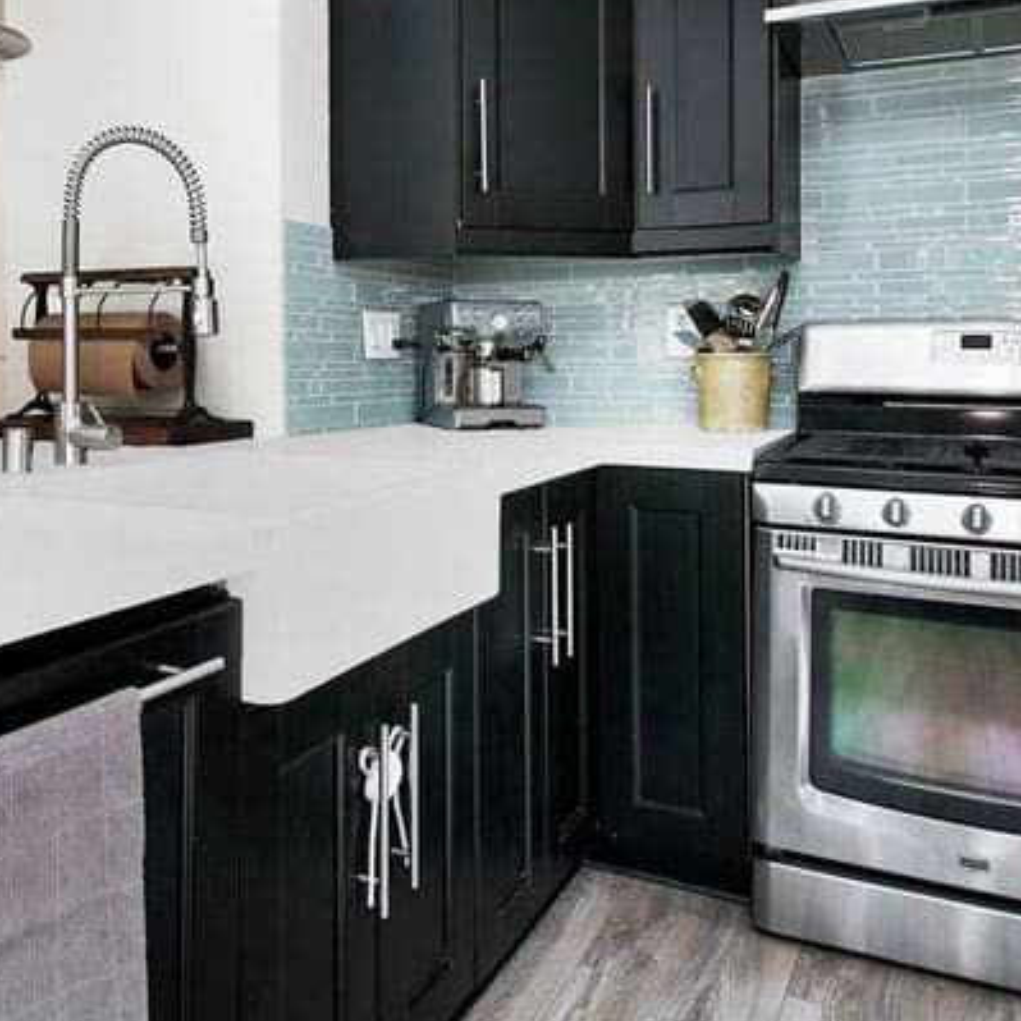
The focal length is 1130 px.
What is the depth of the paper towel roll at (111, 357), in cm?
232.4
